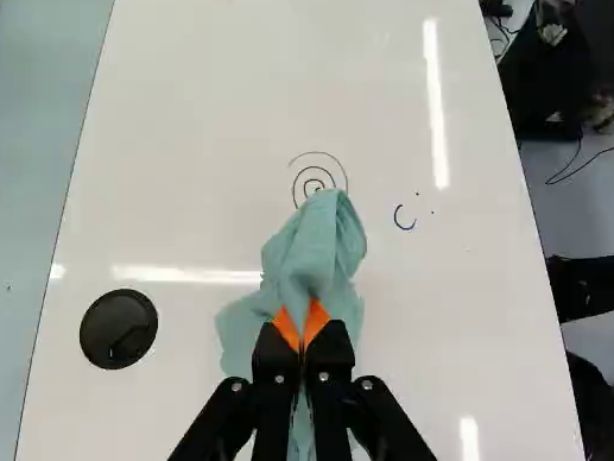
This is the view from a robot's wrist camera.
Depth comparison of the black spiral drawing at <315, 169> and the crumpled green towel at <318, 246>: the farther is the black spiral drawing.
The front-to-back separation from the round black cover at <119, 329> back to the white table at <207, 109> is 0.117 metres.
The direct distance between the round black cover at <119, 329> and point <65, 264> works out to 0.111 metres.
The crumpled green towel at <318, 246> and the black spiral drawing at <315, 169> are 0.208 metres apart.
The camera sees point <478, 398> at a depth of 0.284 metres.
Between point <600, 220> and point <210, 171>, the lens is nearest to point <210, 171>.
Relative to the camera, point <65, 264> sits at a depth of 0.327 metres.
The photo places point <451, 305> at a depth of 0.322 metres.
